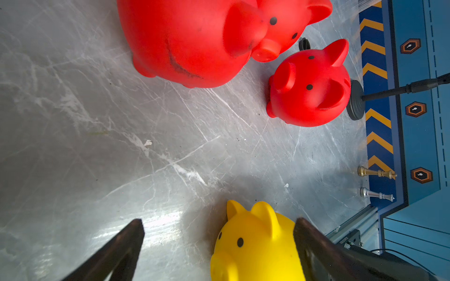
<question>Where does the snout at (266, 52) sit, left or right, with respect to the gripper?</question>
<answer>Right, as far as I can tell.</answer>
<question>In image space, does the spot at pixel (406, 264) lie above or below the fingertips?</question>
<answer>The spot at pixel (406, 264) appears below the fingertips in the frame.</answer>
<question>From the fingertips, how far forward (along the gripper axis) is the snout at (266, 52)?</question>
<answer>Approx. 15.3 centimetres.</answer>
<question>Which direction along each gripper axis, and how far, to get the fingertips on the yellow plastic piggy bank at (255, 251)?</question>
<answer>Move the gripper 3.2 centimetres to the right, 6.3 centimetres down and 2.2 centimetres forward.</answer>
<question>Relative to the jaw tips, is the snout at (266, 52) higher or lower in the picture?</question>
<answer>The snout at (266, 52) is higher in the picture.</answer>
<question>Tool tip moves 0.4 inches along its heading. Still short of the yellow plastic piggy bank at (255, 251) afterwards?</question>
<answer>Yes.</answer>
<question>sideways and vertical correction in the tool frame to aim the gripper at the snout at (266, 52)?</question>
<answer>The sideways and vertical offset from the gripper's axis to the snout at (266, 52) is 5.6 centimetres to the right and 8.9 centimetres up.</answer>
